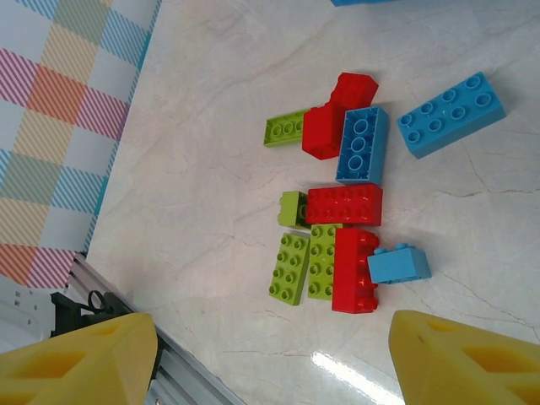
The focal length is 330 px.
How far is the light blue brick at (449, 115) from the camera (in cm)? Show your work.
Physical size ≈ 3.4 cm
Endpoints: (439, 95), (460, 138)
Size in the image = √((460 − 439)² + (138 − 95)²) = 48 px
Depth = focal length × physical size / size in the image = 330 × 3.4 / 48 = 23.4 cm
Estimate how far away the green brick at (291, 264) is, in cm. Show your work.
Physical size ≈ 6.2 cm
Endpoints: (283, 300), (298, 235)
Size in the image = √((298 − 283)² + (300 − 235)²) = 67 px
Depth = focal length × physical size / size in the image = 330 × 6.2 / 67 = 30.5 cm
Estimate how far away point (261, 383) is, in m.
0.318
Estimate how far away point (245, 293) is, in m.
0.359
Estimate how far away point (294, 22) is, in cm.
39.9
